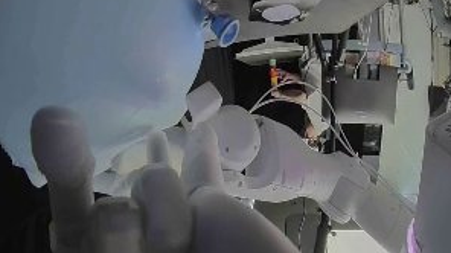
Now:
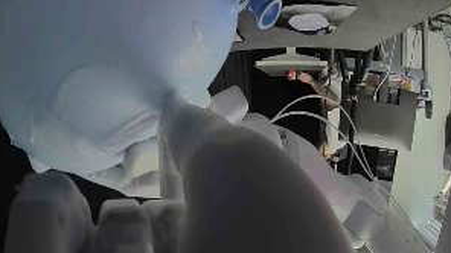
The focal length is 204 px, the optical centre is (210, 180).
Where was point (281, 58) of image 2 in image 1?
[260, 48]
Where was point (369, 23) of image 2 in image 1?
[339, 7]
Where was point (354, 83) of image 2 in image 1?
[332, 64]
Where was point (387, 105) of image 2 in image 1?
[368, 82]
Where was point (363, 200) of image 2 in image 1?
[345, 176]
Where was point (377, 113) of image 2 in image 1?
[358, 91]
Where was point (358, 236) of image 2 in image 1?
[344, 212]
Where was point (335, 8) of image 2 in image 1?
out of view
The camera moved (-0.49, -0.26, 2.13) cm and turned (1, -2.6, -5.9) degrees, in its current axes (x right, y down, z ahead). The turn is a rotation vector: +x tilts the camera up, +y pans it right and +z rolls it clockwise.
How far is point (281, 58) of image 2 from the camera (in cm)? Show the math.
Match in image 1: (260, 48)
Lens distortion: too large to triangulate
Estimated depth ≈ 128.7 cm
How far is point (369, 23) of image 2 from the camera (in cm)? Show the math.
Match in image 1: (339, 7)
Lens distortion: too large to triangulate
Estimated depth ≈ 29.1 cm
